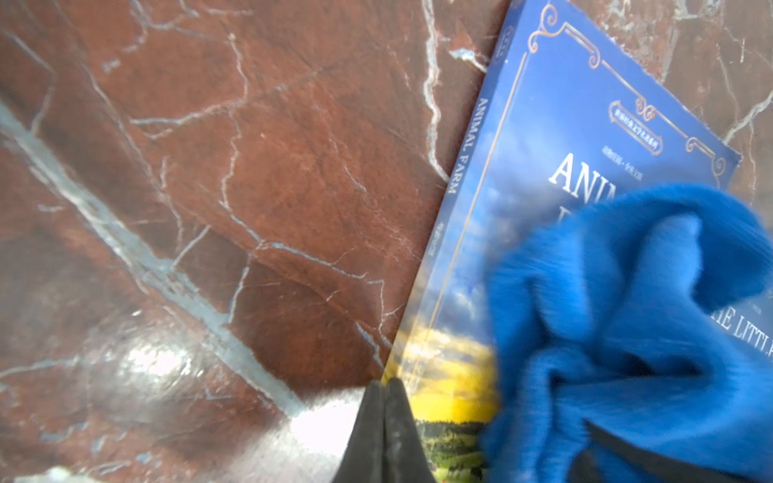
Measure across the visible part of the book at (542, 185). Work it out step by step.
Physical size ≈ 16.9 cm
Edge pixels: (384, 375), (641, 68)
Apparent size = sqrt((641 - 384)^2 + (375 - 68)^2) = 400 px
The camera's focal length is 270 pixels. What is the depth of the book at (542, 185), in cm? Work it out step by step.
Depth = focal length * physical size / apparent size = 270 * 16.9 / 400 = 11.4 cm
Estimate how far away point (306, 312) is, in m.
0.092
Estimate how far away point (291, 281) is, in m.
0.089
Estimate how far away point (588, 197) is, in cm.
11.7
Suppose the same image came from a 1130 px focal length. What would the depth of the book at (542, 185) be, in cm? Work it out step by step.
Depth = focal length * physical size / apparent size = 1130 * 16.9 / 400 = 47.7 cm
